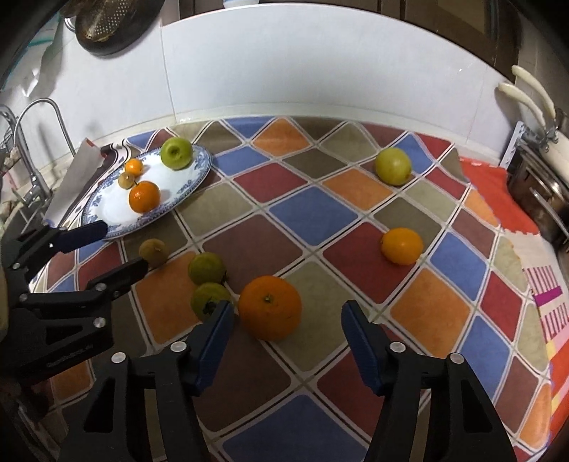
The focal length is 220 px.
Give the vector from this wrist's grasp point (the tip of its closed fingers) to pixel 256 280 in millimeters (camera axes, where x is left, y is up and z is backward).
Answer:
(21, 14, -8)

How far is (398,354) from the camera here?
6.7 cm

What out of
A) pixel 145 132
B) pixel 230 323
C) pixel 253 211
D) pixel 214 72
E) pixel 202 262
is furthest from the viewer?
pixel 145 132

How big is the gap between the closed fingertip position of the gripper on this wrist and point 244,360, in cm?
5.2

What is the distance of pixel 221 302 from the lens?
0.104 meters

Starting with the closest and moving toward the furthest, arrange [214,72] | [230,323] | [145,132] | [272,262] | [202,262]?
[230,323] < [202,262] < [272,262] < [214,72] < [145,132]

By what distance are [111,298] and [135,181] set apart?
237 mm

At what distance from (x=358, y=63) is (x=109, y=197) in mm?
443

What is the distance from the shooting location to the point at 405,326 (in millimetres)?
144

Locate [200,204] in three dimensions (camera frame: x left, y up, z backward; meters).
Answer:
(0.099, 0.046, -0.233)

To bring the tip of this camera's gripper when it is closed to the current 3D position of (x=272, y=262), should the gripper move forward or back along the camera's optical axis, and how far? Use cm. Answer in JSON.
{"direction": "forward", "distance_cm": 5.4}

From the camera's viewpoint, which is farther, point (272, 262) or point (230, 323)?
point (272, 262)

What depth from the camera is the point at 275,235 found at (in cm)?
20.2

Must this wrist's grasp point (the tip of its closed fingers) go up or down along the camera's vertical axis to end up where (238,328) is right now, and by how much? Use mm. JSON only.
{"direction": "down", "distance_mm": 24}

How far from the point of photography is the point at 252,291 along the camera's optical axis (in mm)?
131

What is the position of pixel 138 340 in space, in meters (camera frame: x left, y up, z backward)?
(0.118, -0.077, -0.132)

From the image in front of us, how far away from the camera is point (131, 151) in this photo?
33.3cm

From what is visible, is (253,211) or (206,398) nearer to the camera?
(206,398)

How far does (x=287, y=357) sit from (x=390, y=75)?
1.344 ft

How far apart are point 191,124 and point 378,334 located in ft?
1.300

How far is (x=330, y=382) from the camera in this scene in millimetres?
121

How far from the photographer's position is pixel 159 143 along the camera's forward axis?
323 millimetres

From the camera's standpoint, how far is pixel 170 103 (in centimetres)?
29.6

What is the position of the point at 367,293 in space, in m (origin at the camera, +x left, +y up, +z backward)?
(-0.064, -0.039, -0.164)

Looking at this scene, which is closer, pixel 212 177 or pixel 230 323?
pixel 230 323

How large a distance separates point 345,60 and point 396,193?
22.9 cm

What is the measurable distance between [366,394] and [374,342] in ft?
0.242
